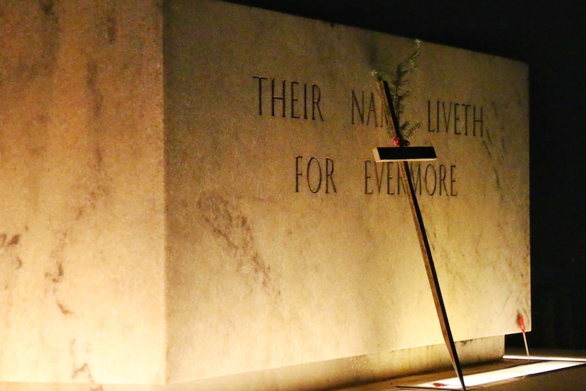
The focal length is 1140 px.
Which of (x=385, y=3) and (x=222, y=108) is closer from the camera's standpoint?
(x=222, y=108)

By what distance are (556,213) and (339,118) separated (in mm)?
5430

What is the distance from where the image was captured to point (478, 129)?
10086 millimetres

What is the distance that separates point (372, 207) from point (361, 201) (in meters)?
0.14

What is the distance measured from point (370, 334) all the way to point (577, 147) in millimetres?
5313

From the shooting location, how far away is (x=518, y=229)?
34.6ft

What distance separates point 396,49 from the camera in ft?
30.3

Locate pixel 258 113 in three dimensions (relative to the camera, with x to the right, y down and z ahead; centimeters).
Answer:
(-24, -57, 796)

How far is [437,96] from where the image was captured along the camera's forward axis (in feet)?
31.6

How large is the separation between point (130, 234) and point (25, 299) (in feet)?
2.88

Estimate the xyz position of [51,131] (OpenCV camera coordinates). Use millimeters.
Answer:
(-1584, -419, 7509)

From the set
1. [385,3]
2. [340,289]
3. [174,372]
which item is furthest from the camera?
[385,3]

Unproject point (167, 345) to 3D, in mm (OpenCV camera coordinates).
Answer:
(-788, 942, 7171)

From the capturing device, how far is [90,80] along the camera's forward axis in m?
7.42

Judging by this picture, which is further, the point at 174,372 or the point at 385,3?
the point at 385,3

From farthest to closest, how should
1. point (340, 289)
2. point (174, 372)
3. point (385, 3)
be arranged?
1. point (385, 3)
2. point (340, 289)
3. point (174, 372)

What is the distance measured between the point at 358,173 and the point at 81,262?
2.41 meters

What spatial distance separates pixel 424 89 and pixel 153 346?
3.50 m

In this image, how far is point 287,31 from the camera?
27.0 feet

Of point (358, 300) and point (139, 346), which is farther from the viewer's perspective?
point (358, 300)

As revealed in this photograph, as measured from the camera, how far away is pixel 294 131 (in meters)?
8.25

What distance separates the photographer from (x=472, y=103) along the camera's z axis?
32.9ft

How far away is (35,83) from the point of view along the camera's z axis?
24.8 feet
